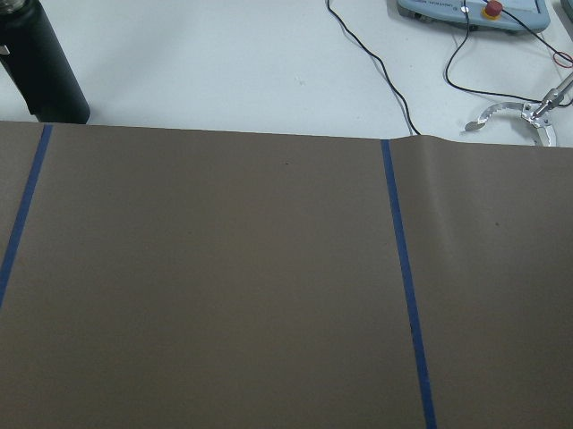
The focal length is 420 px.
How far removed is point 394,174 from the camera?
0.500 m

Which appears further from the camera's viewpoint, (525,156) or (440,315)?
(525,156)

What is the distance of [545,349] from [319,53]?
561 millimetres

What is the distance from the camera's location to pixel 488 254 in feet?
1.527

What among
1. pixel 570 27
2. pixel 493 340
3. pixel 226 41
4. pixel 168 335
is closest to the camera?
pixel 168 335

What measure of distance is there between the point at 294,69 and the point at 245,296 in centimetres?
44.1

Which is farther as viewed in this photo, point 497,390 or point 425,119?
point 425,119

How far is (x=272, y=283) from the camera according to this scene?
42.5 centimetres

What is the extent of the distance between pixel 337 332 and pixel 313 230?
0.366ft

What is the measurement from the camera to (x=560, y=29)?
833mm

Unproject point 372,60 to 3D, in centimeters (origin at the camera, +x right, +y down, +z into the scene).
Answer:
(15.0, -27.6, 73.3)

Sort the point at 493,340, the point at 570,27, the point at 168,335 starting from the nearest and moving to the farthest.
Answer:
1. the point at 168,335
2. the point at 493,340
3. the point at 570,27

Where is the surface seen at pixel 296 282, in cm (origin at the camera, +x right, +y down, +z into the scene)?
(1.0, 6.8, 42.8)

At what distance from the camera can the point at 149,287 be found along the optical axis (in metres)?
0.411

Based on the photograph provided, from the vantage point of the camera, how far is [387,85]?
71.0 centimetres

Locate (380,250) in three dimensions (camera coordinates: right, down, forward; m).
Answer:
(0.102, 0.037, 0.454)

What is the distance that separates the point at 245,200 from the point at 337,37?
1.444 feet

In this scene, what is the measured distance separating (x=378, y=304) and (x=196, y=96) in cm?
43.3

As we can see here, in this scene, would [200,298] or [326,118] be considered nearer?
[200,298]

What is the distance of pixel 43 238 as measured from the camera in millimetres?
422

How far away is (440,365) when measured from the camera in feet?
1.329

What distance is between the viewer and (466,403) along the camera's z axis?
1.284 feet

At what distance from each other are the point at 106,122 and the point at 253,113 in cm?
22.0
